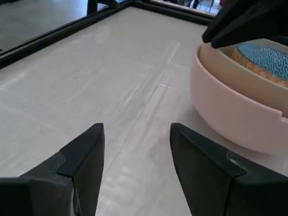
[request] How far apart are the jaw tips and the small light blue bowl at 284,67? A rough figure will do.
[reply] 24 cm.
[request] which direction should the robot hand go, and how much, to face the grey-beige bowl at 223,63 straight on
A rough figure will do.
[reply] Correction is 10 cm to the right and 1 cm up.
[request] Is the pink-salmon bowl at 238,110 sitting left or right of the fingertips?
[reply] right
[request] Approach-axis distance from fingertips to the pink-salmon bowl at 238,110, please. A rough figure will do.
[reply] That'd be 10 cm.
